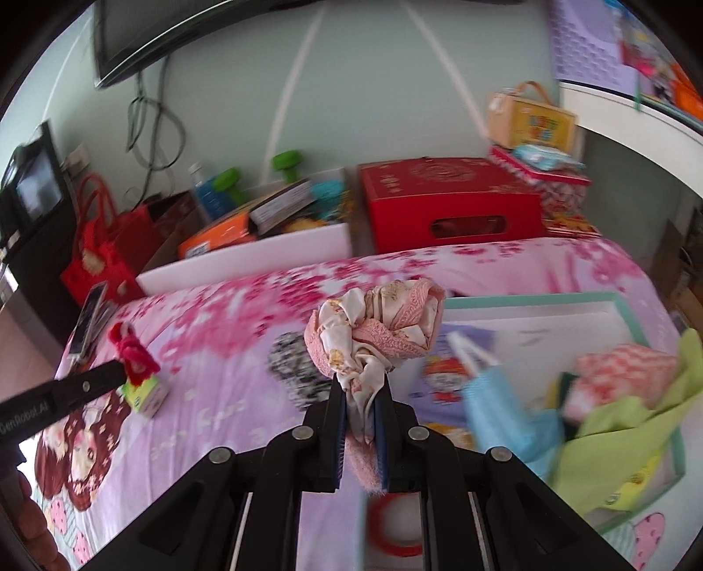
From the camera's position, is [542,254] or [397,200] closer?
[542,254]

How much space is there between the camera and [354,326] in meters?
0.120

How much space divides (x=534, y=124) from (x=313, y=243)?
57.2 centimetres

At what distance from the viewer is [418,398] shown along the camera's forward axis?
199 millimetres

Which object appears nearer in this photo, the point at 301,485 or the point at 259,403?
the point at 301,485

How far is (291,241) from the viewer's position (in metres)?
0.374

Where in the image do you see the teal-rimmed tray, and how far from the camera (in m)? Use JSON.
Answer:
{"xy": [527, 301], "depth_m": 0.240}

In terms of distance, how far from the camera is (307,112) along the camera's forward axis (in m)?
0.490

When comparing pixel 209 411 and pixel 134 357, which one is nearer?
pixel 134 357

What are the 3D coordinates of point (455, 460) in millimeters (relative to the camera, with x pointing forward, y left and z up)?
(63, -27, -42)

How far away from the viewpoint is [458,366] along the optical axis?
0.687 feet

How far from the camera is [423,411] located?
0.627 ft

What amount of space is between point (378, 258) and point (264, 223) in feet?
0.579

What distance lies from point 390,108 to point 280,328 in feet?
1.803

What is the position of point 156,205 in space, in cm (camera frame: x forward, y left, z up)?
(45.4, 45.1, 23.6)

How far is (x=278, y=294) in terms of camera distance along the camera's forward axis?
13.24 inches

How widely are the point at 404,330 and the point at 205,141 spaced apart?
691 millimetres

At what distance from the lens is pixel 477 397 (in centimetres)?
16.7
